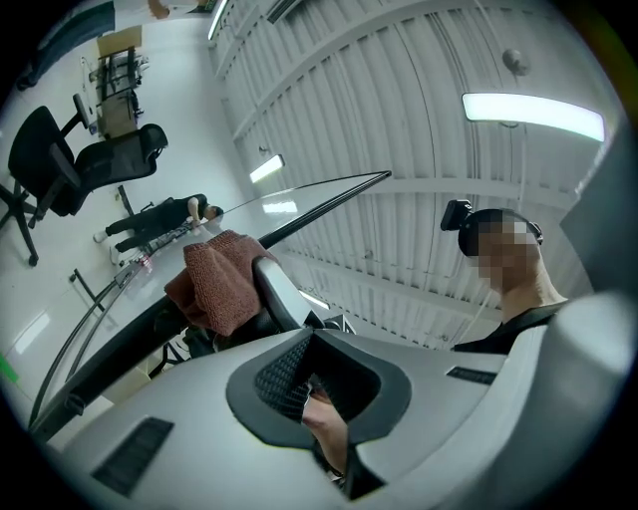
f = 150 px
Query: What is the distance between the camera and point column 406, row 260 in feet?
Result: 6.0
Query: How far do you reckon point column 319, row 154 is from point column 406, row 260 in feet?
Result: 6.1
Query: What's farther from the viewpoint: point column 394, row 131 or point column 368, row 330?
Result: point column 368, row 330
